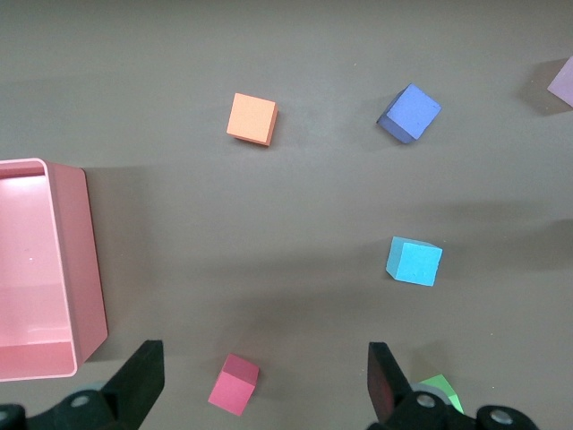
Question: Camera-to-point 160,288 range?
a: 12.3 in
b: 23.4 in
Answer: b

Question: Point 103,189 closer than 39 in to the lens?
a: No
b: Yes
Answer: b

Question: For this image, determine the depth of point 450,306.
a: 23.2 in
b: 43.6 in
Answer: a

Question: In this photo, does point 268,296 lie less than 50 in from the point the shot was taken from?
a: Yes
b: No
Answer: a

